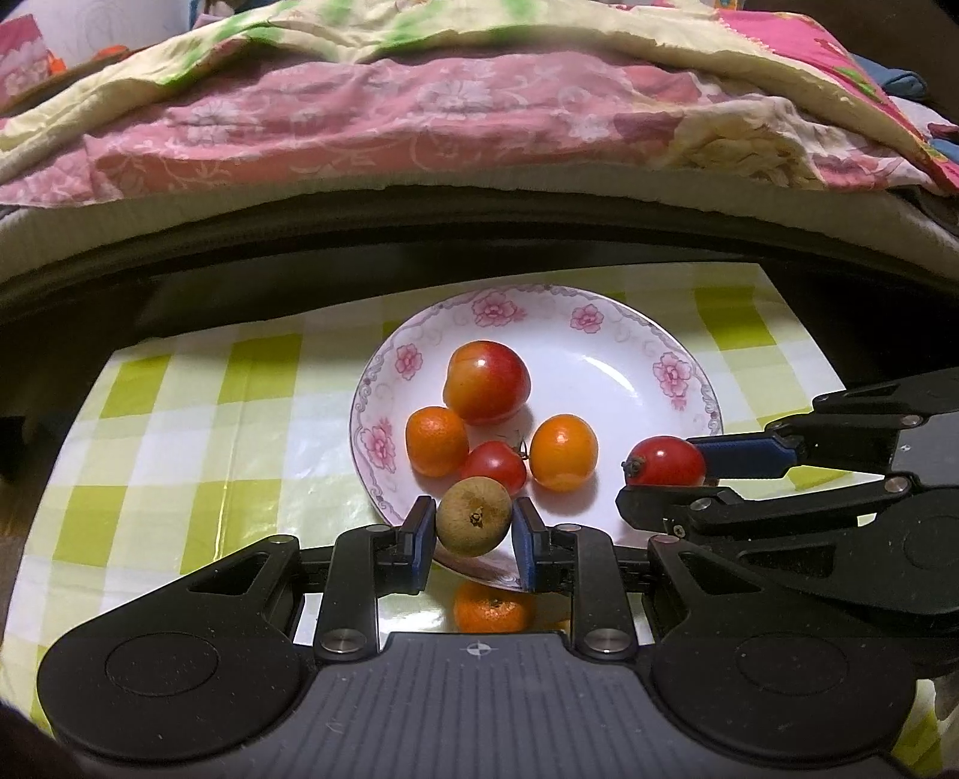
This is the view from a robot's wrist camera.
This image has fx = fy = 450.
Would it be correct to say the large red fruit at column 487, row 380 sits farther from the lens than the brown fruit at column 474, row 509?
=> Yes.
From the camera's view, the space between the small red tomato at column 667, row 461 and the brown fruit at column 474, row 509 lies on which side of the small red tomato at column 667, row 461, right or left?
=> Left.
